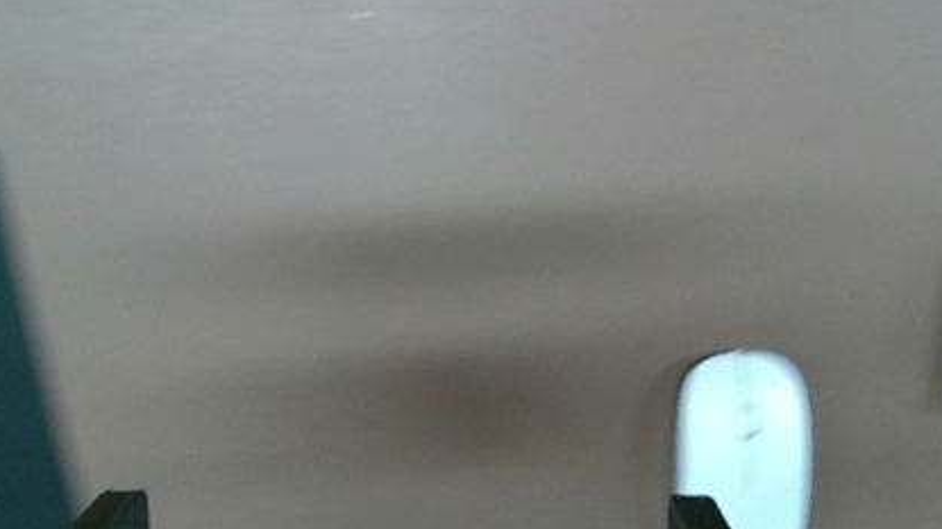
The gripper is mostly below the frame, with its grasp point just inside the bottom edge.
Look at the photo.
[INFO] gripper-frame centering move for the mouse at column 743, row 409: 13.6 centimeters right / 6.1 centimeters down
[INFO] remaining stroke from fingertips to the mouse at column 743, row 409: 22.9 centimeters
